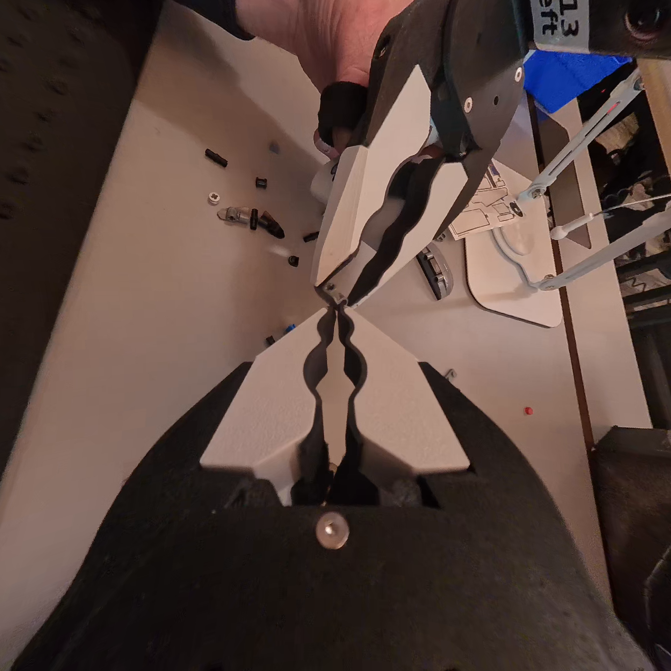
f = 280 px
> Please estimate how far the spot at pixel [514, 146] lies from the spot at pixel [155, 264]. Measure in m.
0.52 m
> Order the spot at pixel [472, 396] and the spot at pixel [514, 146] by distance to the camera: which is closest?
the spot at pixel [472, 396]
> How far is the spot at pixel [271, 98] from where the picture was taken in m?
0.26 m
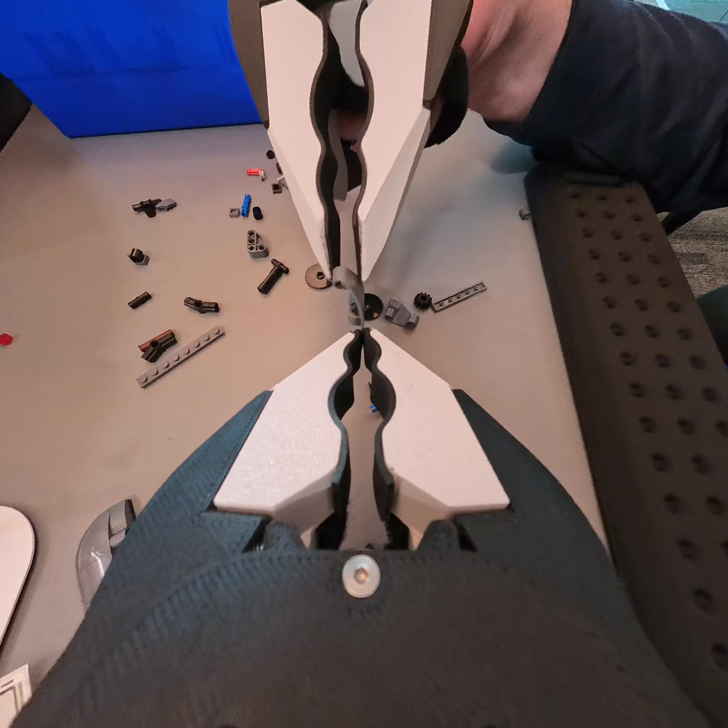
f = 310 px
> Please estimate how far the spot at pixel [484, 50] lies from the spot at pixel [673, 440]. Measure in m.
0.24 m
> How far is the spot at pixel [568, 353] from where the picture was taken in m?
0.22 m
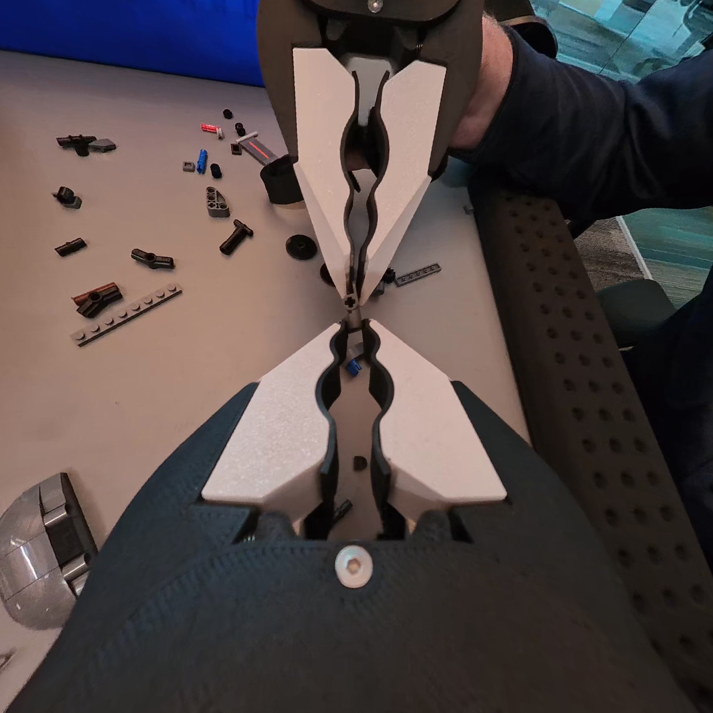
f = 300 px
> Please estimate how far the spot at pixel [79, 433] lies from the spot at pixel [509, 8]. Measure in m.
0.52 m
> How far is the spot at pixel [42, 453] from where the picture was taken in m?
0.15 m
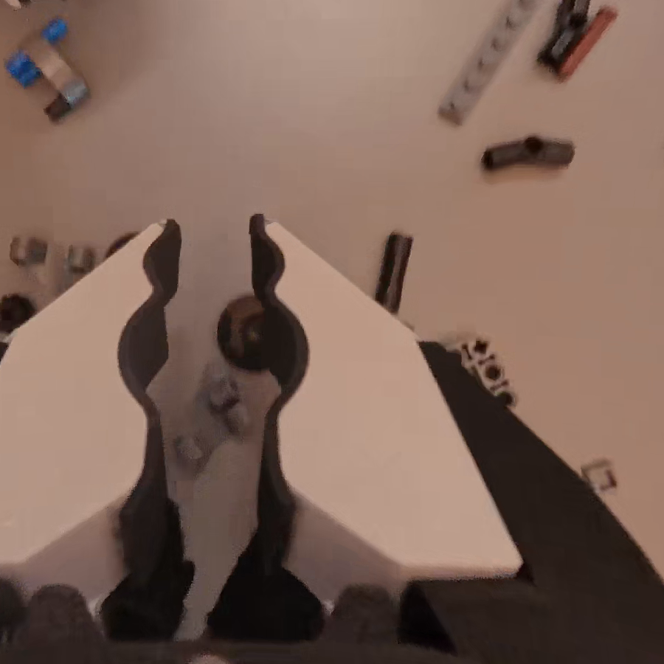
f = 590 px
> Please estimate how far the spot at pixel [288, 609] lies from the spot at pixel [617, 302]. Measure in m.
0.13 m
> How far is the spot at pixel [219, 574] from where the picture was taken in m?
0.19 m
